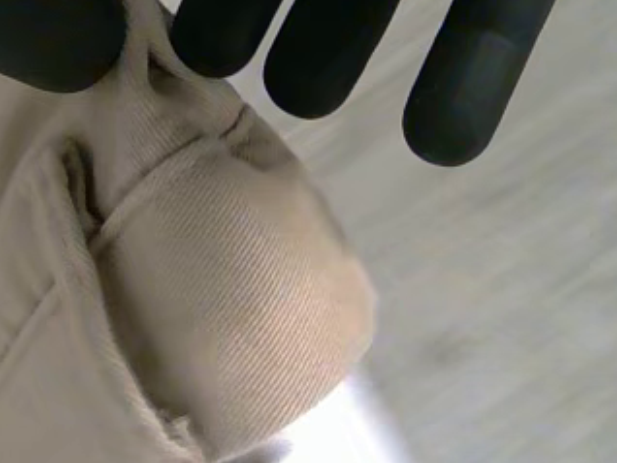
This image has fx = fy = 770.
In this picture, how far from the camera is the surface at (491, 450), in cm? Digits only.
58.6

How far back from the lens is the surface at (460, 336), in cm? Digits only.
59.5

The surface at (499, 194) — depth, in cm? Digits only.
58.6

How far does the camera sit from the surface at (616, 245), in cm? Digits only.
55.8

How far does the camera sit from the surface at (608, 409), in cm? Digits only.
55.8

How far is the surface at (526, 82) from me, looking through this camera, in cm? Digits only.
58.2

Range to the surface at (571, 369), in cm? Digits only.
56.7

